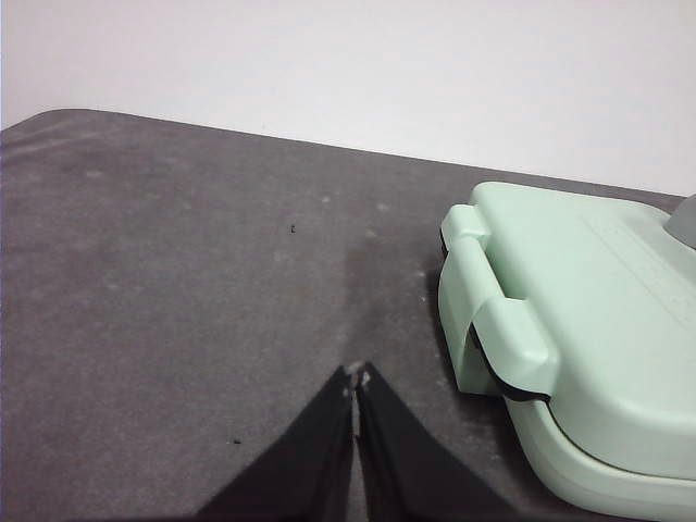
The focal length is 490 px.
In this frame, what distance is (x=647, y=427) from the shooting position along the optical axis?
19.3cm

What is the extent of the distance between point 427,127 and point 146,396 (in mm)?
549

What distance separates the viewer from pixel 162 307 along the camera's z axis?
33.7 centimetres

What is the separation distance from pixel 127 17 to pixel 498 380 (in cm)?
63.4

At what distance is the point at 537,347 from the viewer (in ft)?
0.75

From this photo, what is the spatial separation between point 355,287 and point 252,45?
1.342 ft

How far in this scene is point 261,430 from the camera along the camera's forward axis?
0.861 ft

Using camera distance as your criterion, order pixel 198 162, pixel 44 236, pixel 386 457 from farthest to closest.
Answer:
1. pixel 198 162
2. pixel 44 236
3. pixel 386 457

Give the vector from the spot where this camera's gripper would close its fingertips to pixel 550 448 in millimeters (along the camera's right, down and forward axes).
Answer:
(87, 55, 101)

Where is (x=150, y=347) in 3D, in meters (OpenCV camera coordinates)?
(-0.125, 0.052, 0.302)

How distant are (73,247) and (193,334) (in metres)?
0.14

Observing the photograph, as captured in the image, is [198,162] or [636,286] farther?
[198,162]

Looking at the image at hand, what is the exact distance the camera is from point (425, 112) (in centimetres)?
68.9

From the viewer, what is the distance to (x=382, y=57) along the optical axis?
0.65m

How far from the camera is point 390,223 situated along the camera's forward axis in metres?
0.51

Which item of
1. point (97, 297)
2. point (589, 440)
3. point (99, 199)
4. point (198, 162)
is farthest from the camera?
point (198, 162)

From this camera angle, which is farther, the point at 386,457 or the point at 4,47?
the point at 4,47

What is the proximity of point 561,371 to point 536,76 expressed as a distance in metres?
0.56

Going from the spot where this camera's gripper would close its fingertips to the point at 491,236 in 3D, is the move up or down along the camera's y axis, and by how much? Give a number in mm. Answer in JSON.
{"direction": "up", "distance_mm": 46}

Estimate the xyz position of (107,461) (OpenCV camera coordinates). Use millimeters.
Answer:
(-117, 94, 233)

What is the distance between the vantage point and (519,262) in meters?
0.29

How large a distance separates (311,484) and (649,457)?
184mm

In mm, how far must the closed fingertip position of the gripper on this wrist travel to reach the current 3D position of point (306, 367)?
192

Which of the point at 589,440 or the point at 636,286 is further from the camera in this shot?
the point at 636,286

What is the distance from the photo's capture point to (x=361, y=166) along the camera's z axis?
0.65 m

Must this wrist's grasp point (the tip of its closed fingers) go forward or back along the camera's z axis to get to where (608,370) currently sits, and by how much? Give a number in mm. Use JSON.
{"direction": "forward", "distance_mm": 87}

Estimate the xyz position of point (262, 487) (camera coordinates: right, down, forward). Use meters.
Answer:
(-0.014, 0.033, 0.072)
